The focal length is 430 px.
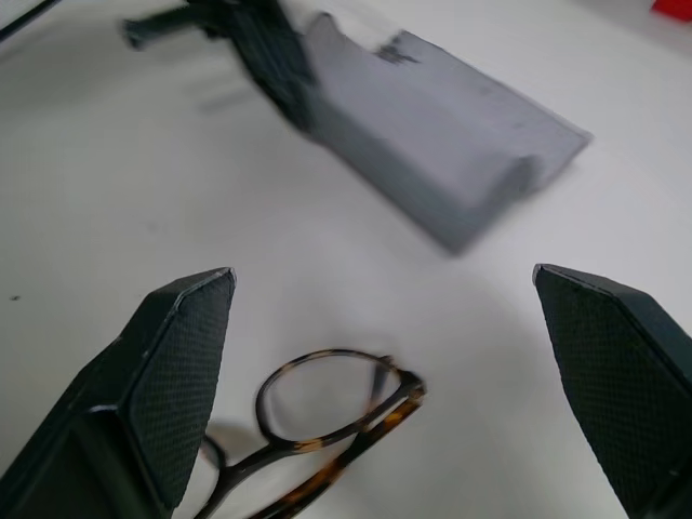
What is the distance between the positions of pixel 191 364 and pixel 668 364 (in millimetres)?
75

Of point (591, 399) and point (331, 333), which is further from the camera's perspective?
point (331, 333)

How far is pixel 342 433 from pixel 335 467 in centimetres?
1.2

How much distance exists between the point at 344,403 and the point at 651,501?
11.2 cm

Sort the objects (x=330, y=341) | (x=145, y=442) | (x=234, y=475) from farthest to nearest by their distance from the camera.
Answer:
1. (x=330, y=341)
2. (x=234, y=475)
3. (x=145, y=442)

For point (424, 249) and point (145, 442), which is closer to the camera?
point (145, 442)

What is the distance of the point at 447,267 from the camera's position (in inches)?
8.07

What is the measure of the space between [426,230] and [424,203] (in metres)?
0.01

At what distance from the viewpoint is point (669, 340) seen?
2.49 inches

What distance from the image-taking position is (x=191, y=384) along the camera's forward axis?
7.6cm

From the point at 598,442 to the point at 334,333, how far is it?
0.12 m

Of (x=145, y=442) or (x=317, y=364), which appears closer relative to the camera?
(x=145, y=442)

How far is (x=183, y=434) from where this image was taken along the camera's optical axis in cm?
7.2

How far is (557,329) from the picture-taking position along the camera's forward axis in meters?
0.09

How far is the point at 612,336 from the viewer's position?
0.236 feet

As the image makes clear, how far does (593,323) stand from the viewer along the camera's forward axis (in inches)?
3.07

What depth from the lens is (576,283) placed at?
0.08 meters

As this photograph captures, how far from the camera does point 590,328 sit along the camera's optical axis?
0.08 metres

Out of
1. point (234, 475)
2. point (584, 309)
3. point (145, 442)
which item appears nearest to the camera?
point (145, 442)

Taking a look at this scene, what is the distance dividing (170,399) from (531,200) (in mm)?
222

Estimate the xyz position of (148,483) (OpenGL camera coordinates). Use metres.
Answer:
(-0.028, -0.033, -0.062)

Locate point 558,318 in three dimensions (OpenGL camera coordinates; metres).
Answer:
(0.047, -0.013, -0.091)

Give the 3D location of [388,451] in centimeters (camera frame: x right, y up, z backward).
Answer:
(1.7, -6.9, -15.3)
